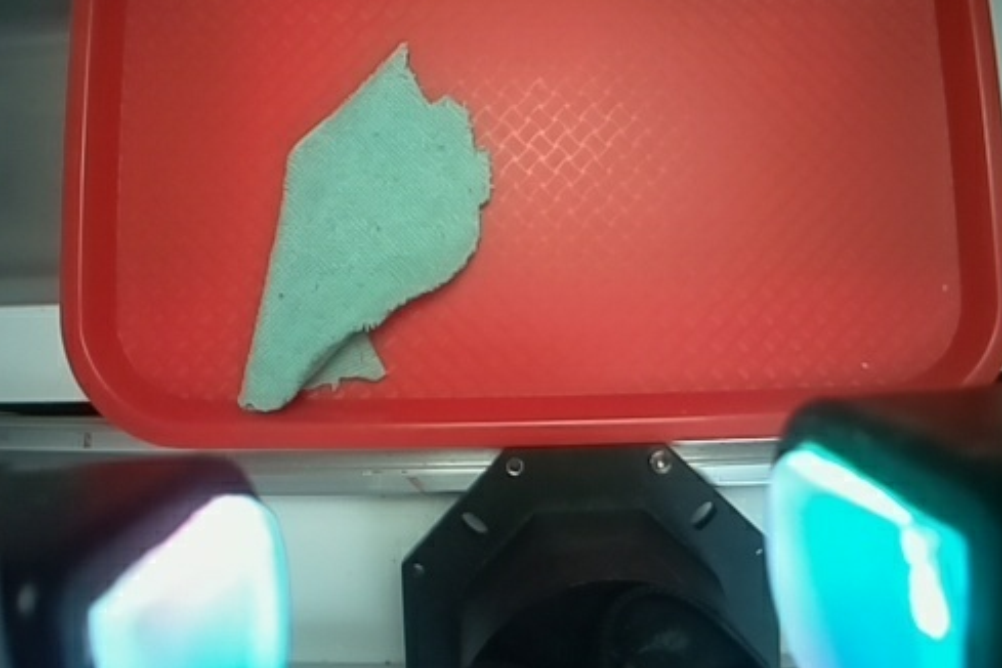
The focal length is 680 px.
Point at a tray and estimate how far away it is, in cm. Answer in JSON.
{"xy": [730, 232], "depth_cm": 29.8}
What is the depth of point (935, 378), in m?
0.290
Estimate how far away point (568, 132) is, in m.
0.301
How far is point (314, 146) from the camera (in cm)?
29.8
